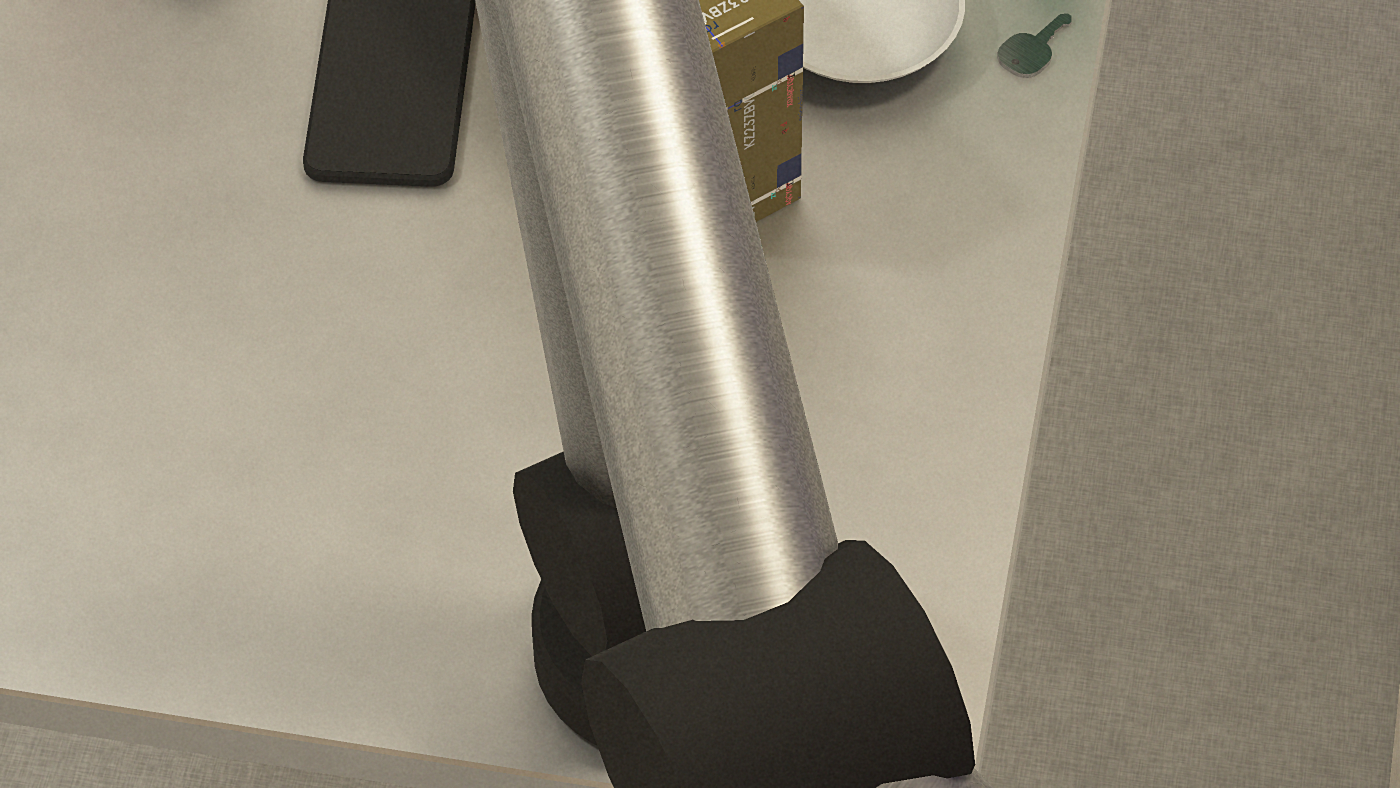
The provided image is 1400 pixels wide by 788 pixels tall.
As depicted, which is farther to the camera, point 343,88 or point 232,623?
point 343,88

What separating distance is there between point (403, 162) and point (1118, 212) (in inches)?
47.67

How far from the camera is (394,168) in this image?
206.2cm

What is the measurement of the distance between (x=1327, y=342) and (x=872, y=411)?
1.189 metres

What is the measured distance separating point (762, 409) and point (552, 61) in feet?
0.471

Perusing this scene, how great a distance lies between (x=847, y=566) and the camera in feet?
4.374

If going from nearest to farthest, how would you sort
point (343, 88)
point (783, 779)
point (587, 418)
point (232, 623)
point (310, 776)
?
point (783, 779)
point (587, 418)
point (232, 623)
point (343, 88)
point (310, 776)

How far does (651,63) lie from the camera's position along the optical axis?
1383 mm

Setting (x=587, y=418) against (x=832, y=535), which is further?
(x=587, y=418)

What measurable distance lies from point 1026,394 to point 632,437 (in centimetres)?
65.9

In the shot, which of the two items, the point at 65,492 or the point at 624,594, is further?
the point at 65,492

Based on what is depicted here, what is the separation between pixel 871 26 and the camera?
2.120m

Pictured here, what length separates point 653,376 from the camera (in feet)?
4.429

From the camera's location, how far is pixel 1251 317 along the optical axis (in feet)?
10.226

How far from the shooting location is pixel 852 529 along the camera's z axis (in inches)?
76.36

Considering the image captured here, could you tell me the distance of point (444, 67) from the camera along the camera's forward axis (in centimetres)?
210.1

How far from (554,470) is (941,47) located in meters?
0.415

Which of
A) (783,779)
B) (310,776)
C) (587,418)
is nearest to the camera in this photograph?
(783,779)

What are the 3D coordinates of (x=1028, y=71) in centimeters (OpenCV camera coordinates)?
(16.8, -16.5, 210.2)

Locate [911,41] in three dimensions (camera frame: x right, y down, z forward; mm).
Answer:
(109, -181, 2113)

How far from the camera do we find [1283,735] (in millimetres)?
2898

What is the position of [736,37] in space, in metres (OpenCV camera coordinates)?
(0.017, -0.167, 1.928)

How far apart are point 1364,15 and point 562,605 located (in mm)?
1637
